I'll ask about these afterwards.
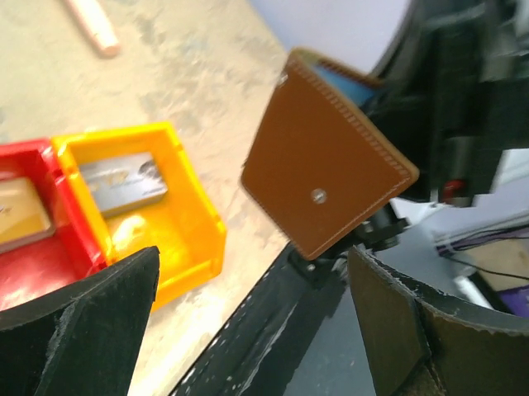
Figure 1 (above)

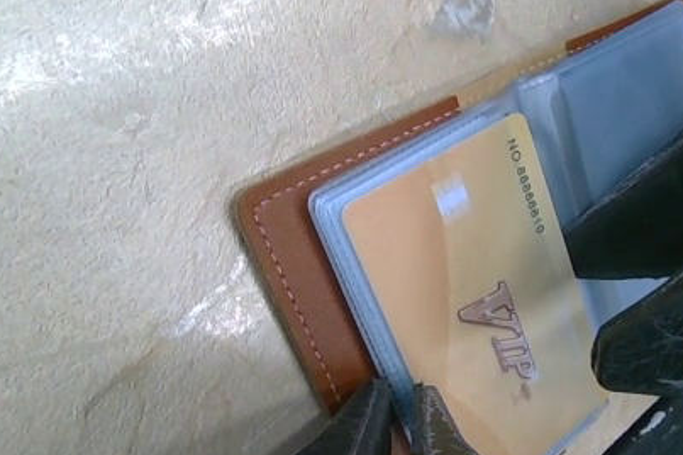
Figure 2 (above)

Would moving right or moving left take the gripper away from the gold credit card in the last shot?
left

